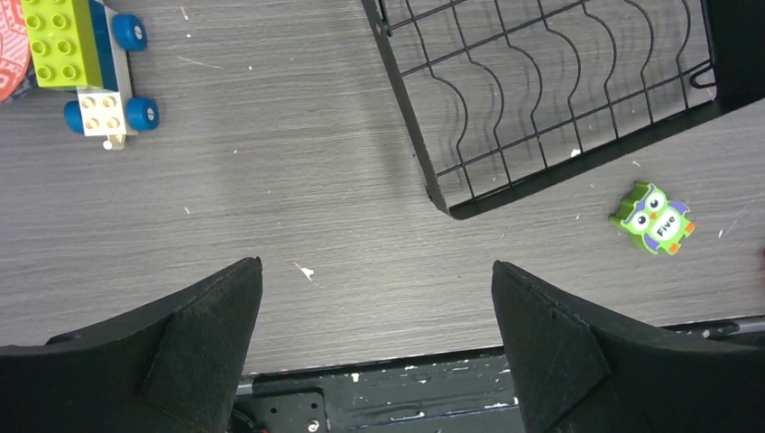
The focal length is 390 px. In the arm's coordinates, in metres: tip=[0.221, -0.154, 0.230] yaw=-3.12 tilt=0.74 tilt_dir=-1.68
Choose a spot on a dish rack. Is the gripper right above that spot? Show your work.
Dish rack: at (543, 85)
Spot straight below the gripper: (353, 205)
Error right in the picture ≈ 0.172 m
Error up in the picture ≈ 0.108 m
Picture right, in the arm's axes = (cos(yaw), sin(yaw)) = (cos(-3.12), sin(-3.12)) = (-1.000, -0.022)
Picture up, in the arm's axes = (-sin(yaw), cos(yaw)) = (0.022, -1.000)
Move = error right · picture right + error up · picture up = 0.172 · (-1.000, -0.022) + 0.108 · (0.022, -1.000) = (-0.170, -0.112) m
New position = tip + move = (0.221, -0.154) + (-0.170, -0.112) = (0.051, -0.266) m
Length of the move = √((-0.170)² + (-0.112)²) = 0.204 m
Lined up (within 0.02 m)? 0.204 ≥ 0.02, so no
